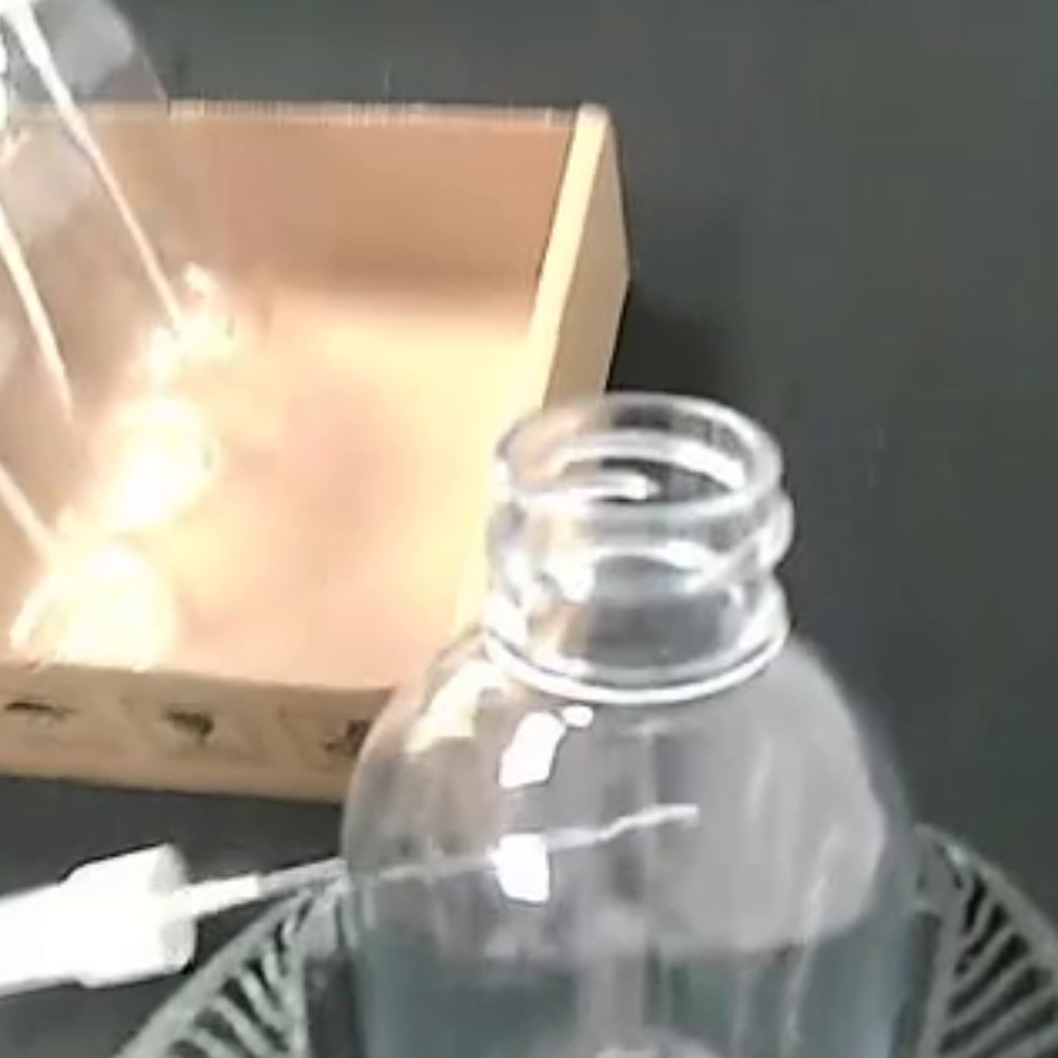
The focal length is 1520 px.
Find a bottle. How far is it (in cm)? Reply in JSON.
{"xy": [637, 1009], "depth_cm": 10.4}
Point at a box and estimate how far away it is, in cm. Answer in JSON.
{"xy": [443, 246], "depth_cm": 37.4}
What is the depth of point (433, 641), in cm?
32.2
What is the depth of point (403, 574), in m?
0.332
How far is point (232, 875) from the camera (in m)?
0.301
